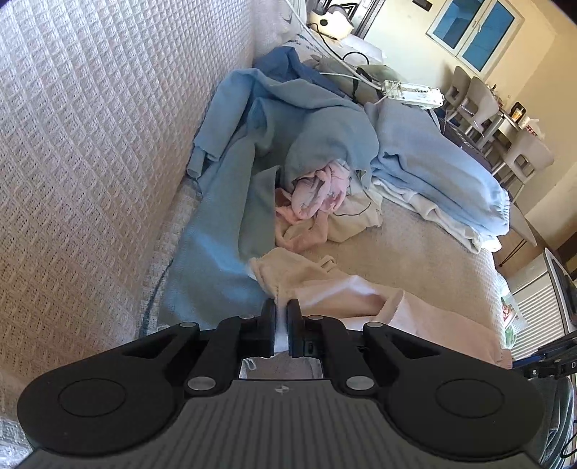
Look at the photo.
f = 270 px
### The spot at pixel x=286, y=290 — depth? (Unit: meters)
0.153 meters

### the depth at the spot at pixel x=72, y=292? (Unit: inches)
3.8 inches

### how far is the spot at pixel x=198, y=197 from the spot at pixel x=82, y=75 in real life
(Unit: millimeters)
149 millimeters

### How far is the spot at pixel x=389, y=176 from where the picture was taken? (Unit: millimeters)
342 millimeters

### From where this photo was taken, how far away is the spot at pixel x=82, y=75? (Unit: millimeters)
88 millimeters

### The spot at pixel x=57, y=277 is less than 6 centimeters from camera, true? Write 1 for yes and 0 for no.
0

